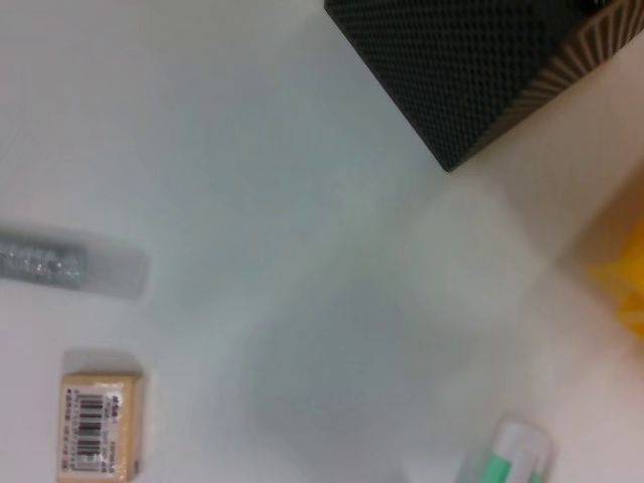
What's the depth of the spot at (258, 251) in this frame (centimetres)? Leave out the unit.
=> 19.8
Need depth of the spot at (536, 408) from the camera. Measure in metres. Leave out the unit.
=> 0.192
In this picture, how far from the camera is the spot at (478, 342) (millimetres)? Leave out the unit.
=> 194
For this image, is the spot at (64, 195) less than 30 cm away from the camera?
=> Yes
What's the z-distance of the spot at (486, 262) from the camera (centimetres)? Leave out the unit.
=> 19.7
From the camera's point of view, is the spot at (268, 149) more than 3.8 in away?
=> Yes
